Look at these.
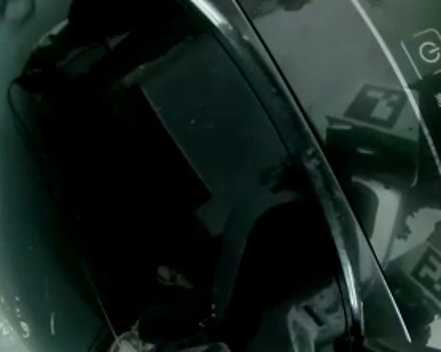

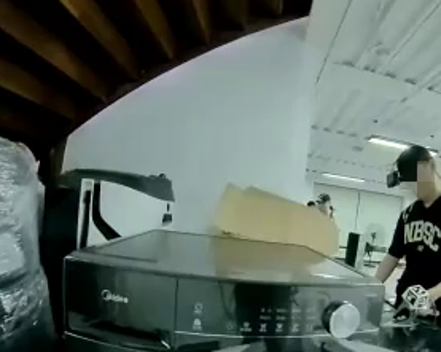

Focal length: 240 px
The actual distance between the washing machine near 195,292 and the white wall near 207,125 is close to 1419 mm.
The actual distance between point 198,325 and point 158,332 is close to 66 mm.
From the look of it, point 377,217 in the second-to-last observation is 89 mm from the camera.
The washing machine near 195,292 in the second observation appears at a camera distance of 342 mm.
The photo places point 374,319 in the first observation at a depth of 94 mm.
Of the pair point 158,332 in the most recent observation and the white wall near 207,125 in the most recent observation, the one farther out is the white wall near 207,125 in the most recent observation.
